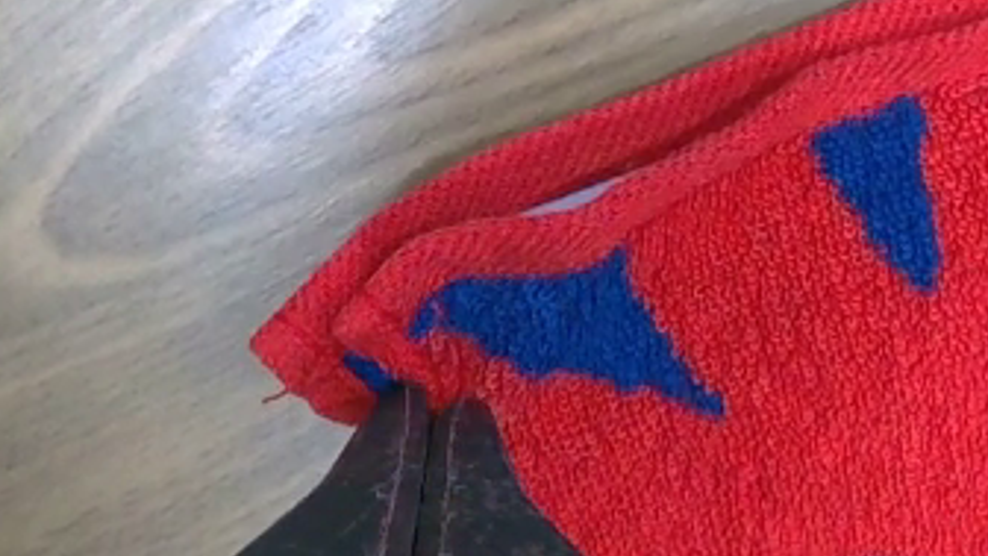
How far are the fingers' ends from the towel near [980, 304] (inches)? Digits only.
3.2

